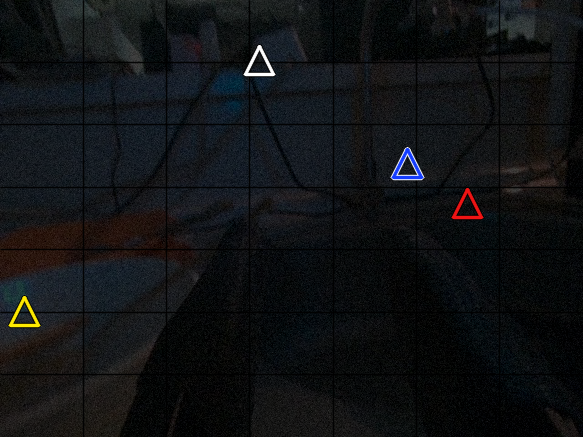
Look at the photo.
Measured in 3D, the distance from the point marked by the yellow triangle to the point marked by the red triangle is 59.7 centimeters.
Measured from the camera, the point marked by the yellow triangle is 22.5 centimeters away.
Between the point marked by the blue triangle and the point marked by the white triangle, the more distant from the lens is the point marked by the blue triangle.
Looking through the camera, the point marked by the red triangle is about 60.0 centimeters away.
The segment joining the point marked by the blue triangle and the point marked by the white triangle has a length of 30.4 centimeters.
